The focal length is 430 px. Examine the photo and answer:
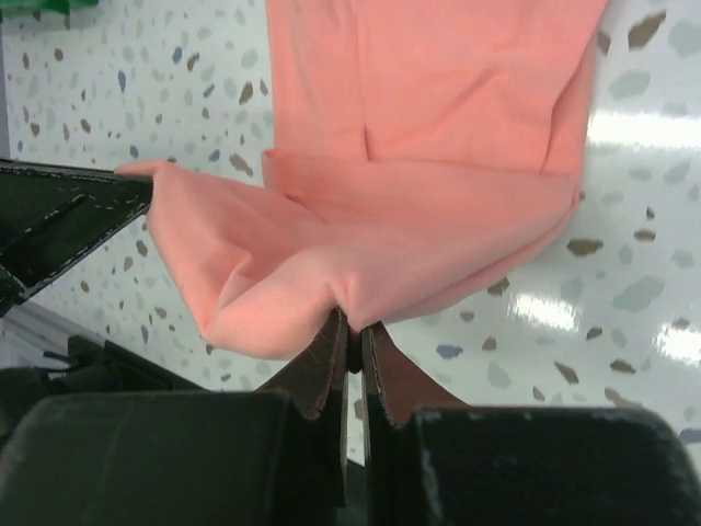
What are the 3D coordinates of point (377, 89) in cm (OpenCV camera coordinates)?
(1.3, -12.9, 30.8)

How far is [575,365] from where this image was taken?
271mm

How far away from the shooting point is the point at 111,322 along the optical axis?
1.708ft

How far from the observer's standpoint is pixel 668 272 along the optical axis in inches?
9.43

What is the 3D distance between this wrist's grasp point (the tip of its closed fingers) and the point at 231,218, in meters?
0.102

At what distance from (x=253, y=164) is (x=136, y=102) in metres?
0.173

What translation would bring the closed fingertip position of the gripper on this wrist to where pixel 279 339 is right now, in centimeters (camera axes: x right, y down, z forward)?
(-2.8, 0.8, 0.9)

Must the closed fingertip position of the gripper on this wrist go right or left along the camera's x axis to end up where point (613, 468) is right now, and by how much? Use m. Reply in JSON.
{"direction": "right", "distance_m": 0.020}

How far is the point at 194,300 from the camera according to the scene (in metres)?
0.197

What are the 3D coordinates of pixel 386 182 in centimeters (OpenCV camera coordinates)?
(1.9, -6.1, 29.9)

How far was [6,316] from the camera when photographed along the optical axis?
2.137ft

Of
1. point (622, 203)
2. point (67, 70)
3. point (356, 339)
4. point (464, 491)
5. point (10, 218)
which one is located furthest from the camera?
point (67, 70)

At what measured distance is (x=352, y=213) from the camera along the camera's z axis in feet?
1.022

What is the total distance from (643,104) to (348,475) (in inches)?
13.46

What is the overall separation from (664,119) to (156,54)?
1.404ft

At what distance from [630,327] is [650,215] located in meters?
0.066

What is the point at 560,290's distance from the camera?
269 millimetres

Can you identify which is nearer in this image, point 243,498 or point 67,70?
point 243,498

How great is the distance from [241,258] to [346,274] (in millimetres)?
85

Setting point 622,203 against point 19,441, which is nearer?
point 19,441

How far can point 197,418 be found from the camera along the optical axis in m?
0.033

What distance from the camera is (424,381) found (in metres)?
0.085

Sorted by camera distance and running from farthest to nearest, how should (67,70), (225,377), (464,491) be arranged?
(67,70) → (225,377) → (464,491)

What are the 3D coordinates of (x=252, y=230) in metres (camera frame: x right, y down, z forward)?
(-0.054, -0.020, 0.219)

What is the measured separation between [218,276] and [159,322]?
0.319 m

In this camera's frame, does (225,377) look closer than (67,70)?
Yes

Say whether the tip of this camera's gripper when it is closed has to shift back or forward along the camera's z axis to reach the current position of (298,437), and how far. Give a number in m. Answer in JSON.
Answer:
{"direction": "back", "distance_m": 0.107}
